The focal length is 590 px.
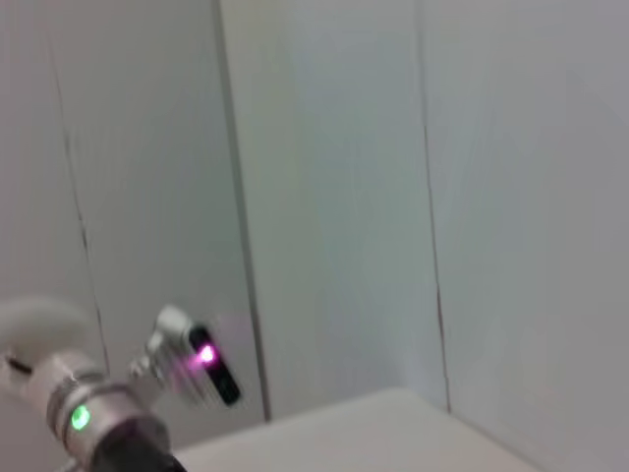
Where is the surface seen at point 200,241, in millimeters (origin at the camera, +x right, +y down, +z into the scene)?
(-268, 7, 1329)

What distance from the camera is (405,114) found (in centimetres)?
66.1

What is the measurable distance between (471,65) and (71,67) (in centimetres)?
85.6

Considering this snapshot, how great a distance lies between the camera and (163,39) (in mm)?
1146

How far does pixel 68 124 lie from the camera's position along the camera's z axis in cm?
118.7

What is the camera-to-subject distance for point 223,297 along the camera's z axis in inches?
54.42

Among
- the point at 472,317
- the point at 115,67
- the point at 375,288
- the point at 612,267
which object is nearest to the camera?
the point at 612,267

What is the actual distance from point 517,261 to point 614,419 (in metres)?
0.16

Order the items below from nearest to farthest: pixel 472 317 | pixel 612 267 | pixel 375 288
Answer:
pixel 612 267 < pixel 472 317 < pixel 375 288

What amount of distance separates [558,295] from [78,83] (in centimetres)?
98.2

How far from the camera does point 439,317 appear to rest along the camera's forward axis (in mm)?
710

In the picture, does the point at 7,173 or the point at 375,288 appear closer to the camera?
the point at 375,288

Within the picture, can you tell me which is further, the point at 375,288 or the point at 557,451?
the point at 375,288

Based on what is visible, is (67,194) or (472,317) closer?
(472,317)

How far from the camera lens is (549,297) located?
1.809 feet

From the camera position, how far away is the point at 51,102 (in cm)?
116.5

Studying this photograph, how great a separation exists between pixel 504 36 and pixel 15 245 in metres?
1.08

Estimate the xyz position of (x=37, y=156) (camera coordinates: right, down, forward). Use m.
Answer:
(-0.563, -0.162, 1.196)

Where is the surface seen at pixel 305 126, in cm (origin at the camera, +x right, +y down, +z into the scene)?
(-2.3, -16.6, 88.2)

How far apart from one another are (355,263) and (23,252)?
2.515 feet

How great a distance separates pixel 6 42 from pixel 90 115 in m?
0.19

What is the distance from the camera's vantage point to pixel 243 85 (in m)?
1.06

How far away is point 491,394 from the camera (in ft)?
2.19
